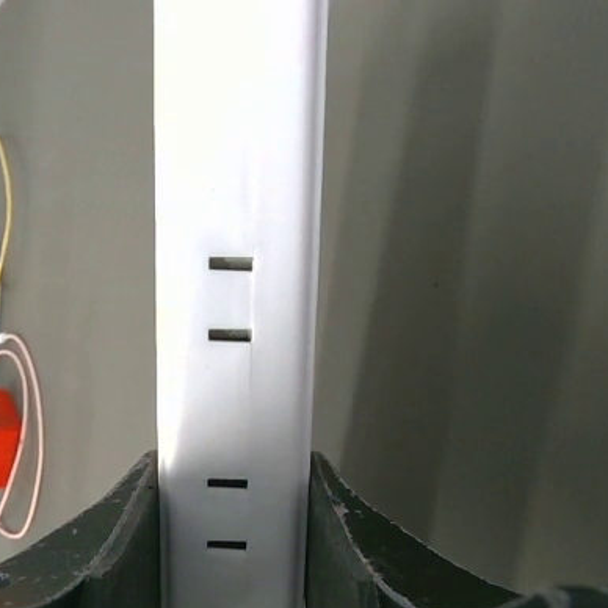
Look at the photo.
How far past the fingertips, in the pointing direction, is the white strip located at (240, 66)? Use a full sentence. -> The approach depth from the fingertips to the white strip located at (240, 66) is about 0.9 in.
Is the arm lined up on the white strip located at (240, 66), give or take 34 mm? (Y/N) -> N.
